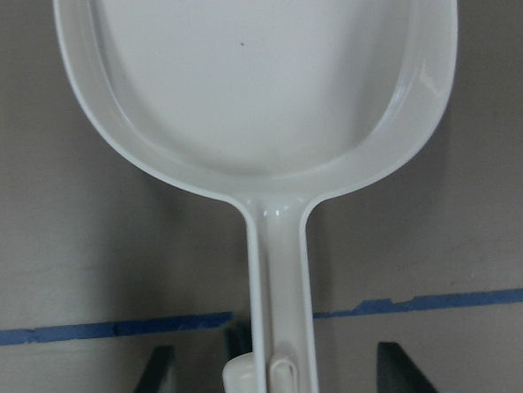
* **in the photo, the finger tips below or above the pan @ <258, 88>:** below
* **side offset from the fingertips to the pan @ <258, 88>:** left by 3 mm
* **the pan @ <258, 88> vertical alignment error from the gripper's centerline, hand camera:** up by 126 mm
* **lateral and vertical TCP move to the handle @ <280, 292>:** right by 6 mm, then up by 13 mm
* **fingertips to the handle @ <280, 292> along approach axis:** 46 mm
